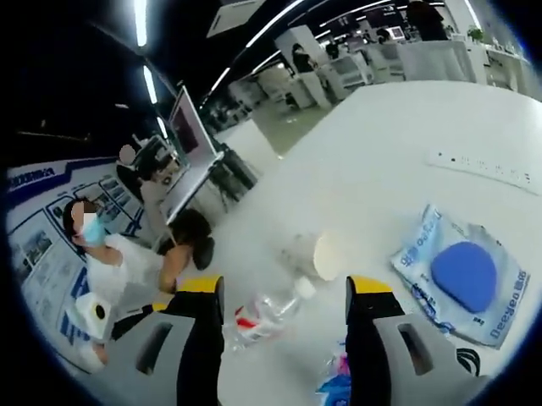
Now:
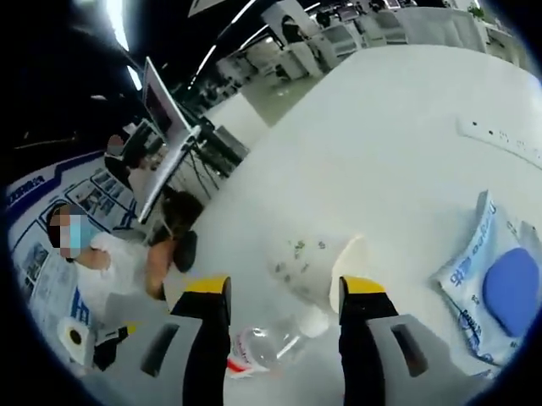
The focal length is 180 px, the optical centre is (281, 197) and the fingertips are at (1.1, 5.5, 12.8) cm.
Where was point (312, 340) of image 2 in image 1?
[306, 301]
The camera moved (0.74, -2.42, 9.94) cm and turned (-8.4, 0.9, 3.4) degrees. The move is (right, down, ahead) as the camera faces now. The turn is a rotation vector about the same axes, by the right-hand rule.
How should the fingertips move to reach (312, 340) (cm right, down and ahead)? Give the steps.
Same point in image 1: (306, 301)
Lens distortion: too large to triangulate
Estimated depth ~ 13.9 cm
Right of the camera ~ 3.1 cm
Down from the camera ~ 14.8 cm
From the fingertips = (right, down, depth) - fingertips = (3.1, 14.8, 13.9) - (1.1, 5.5, 12.8) = (2.0, 9.3, 1.1) cm
Is that point where the fingertips would close? no
